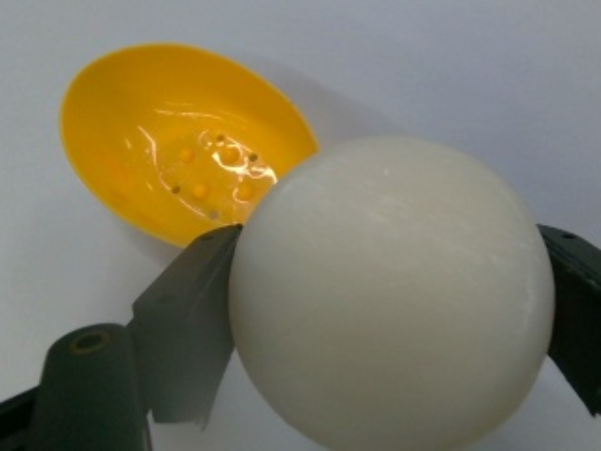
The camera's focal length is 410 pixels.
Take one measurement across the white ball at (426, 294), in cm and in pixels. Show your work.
True size ≈ 6.2 cm
Edge pixels: (231, 294), (553, 294)
Apparent size = 553 − 231 = 322 px
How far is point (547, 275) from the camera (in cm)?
7.8
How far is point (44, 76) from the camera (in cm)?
25.4
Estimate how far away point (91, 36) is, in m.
0.259
